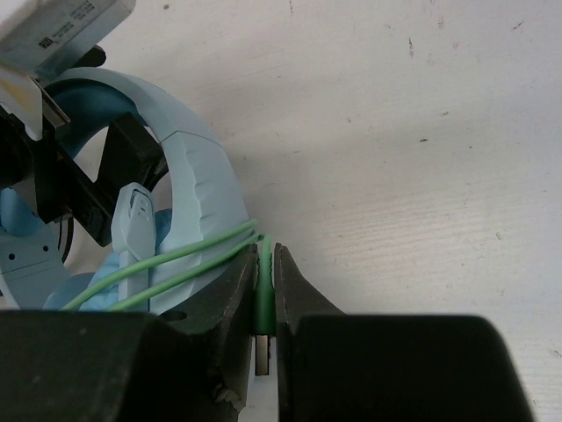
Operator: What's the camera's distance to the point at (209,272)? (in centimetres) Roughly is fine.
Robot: About 13 centimetres.
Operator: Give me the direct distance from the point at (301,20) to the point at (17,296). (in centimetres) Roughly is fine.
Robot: About 27 centimetres.
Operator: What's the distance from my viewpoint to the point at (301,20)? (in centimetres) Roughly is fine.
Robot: About 27 centimetres.
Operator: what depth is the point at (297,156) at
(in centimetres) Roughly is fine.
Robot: About 25 centimetres.
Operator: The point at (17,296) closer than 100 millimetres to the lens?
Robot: No.
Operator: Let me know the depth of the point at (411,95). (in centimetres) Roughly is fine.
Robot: About 23 centimetres.
